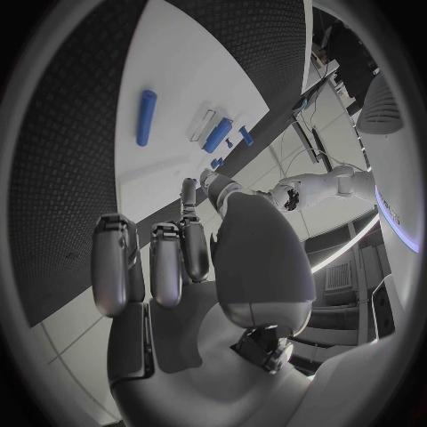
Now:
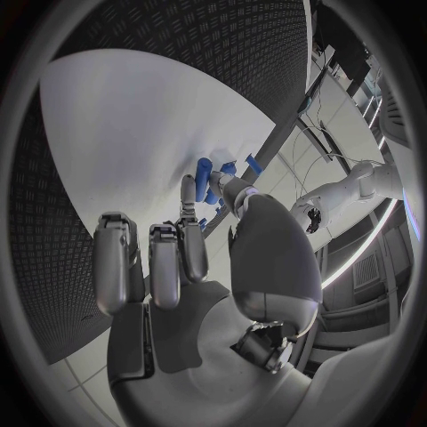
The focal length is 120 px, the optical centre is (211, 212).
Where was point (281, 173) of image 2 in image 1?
[269, 165]
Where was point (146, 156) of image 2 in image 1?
[176, 85]
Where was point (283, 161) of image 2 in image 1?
[273, 154]
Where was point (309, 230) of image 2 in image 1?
[287, 207]
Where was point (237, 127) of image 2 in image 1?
[237, 95]
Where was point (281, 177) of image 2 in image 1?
[269, 169]
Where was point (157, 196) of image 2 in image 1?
[170, 123]
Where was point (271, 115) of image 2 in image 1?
[267, 99]
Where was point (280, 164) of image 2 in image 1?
[270, 156]
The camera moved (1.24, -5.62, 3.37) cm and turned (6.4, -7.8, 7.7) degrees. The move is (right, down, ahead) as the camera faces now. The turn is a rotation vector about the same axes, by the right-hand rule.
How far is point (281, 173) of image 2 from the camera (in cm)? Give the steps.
In image 1: (269, 165)
Lens distortion: too large to triangulate
Estimated depth ≈ 135.4 cm
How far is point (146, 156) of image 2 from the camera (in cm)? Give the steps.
In image 1: (176, 85)
Lens distortion: too large to triangulate
Estimated depth ≈ 7.6 cm
